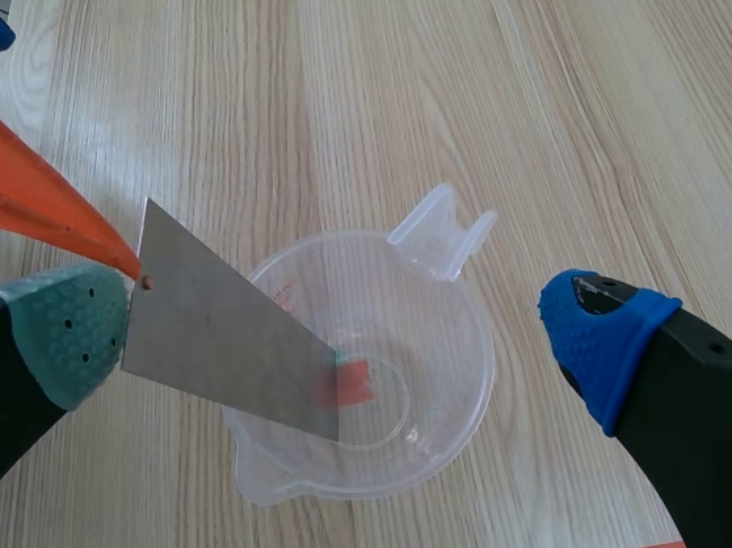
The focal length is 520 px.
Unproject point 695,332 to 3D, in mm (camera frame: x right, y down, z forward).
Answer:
(50, 9, 76)

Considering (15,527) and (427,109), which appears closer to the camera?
(15,527)

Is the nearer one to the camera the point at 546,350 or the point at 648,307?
the point at 648,307

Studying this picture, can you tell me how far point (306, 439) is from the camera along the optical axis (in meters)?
0.247

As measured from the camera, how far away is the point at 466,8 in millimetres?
364

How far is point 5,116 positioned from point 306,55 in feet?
0.634

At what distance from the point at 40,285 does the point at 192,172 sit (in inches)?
9.35

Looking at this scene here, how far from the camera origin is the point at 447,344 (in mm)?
265

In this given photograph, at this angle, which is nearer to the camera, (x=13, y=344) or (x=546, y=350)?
(x=13, y=344)

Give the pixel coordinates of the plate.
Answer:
(223,349)

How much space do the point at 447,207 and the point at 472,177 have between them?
27mm

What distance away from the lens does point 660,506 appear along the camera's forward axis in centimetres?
23.0

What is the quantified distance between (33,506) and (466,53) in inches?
14.04

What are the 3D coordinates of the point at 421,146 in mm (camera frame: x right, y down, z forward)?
(34, -79, 316)

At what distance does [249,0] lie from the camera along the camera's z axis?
1.207ft

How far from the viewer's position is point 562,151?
0.313m

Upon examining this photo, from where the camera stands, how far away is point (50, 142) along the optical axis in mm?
319

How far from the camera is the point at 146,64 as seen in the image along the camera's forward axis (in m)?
0.344
